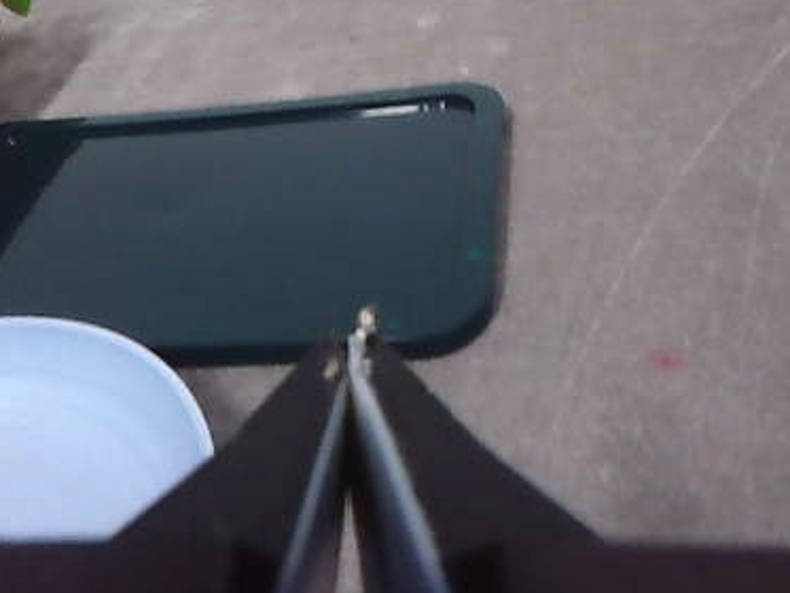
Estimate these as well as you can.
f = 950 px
fingertip offset to the plate at pixel (5, 428) (inches; use signs: + is right and down and forward): (-4.4, 4.5, 6.0)
